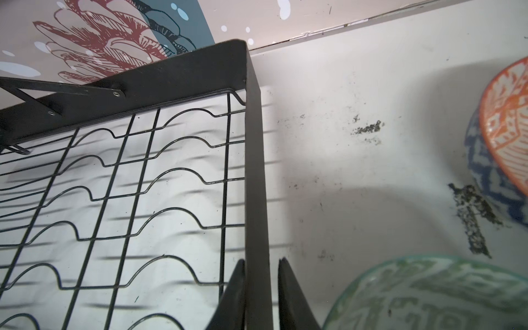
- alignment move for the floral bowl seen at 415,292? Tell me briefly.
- Approximately 0.085 meters right and 0.019 meters down.
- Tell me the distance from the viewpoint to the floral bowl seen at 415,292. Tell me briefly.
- 0.102 meters, roughly.
